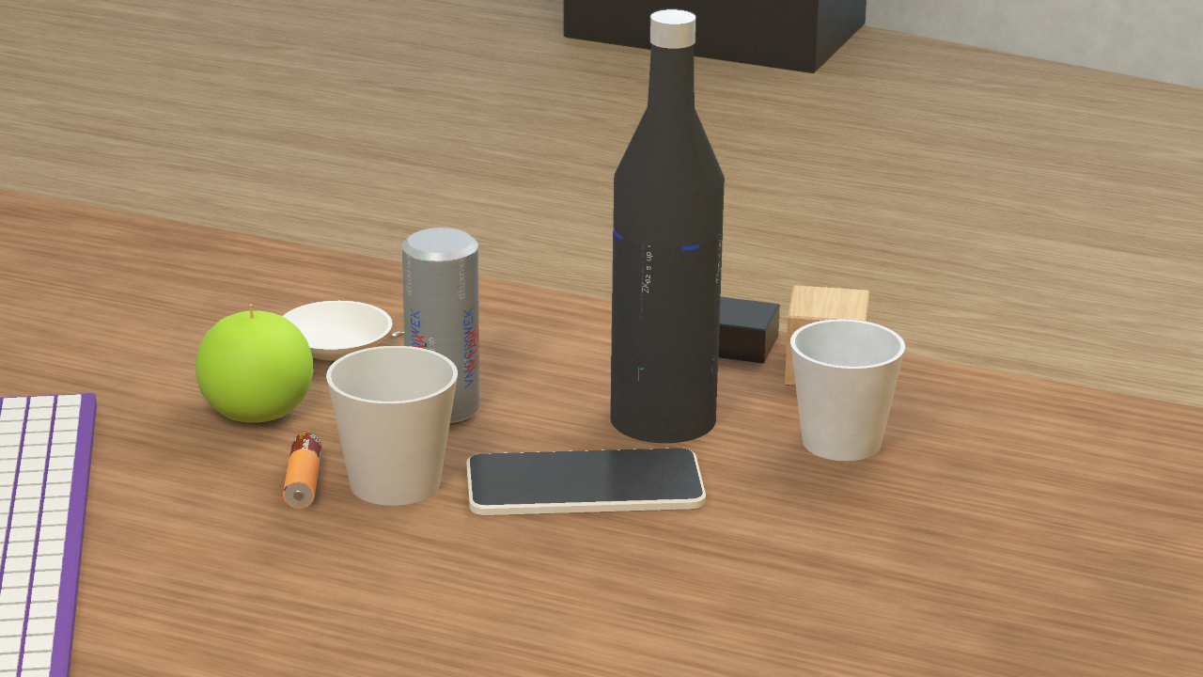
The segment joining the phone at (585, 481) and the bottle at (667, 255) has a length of 0.16 m.
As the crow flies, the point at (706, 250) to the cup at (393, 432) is 0.25 m.
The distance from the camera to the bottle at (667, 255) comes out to 1.73 m.
